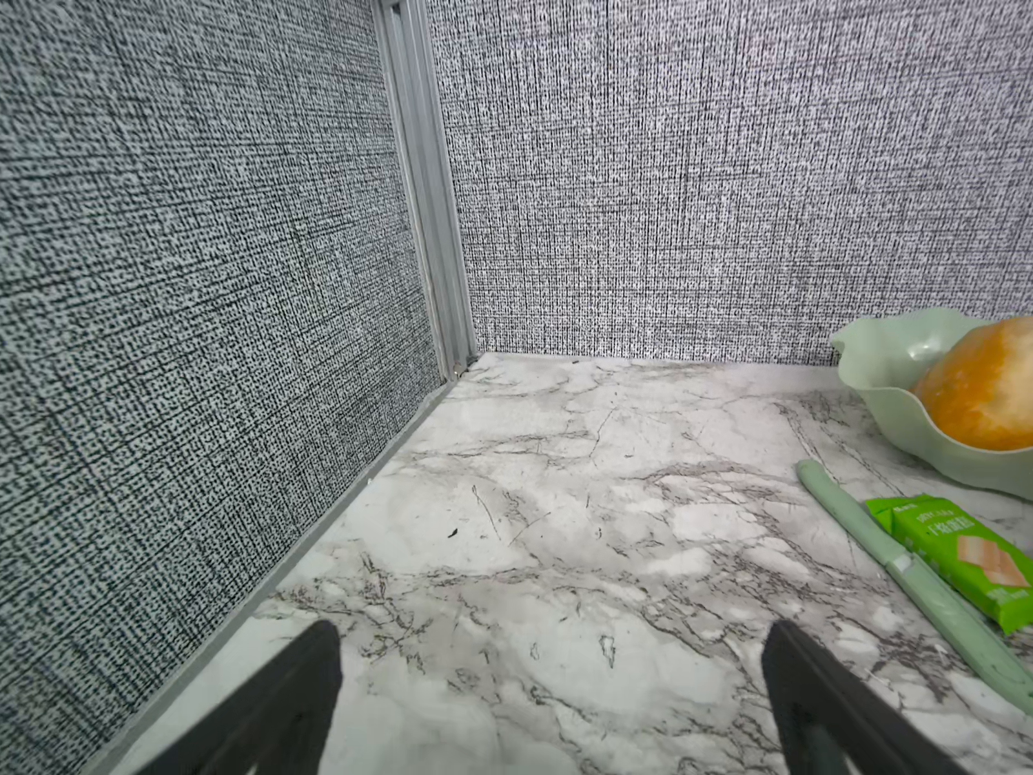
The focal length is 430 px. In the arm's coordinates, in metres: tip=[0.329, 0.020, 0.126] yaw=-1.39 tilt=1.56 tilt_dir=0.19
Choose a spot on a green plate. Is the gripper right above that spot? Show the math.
Green plate: at (888, 348)
Spot straight below the gripper: below the picture
Error right in the picture ≈ 0.297 m
Error up in the picture ≈ 0.288 m
Picture right, in the arm's axes = (cos(yaw), sin(yaw)) = (cos(-1.39), sin(-1.39)) = (0.180, -0.984)
Picture up, in the arm's axes = (-sin(yaw), cos(yaw)) = (0.984, 0.180)
Move = error right × picture right + error up × picture up = 0.297 × (0.180, -0.984) + 0.288 × (0.984, 0.180) = (0.337, -0.240) m
New position = tip + move = (0.329, 0.020) + (0.337, -0.240) = (0.666, -0.220) m
Length of the move = √(0.337² + (-0.240)²) = 0.414 m
Lined up (within 0.02 m)? 0.414 ≥ 0.02, so no
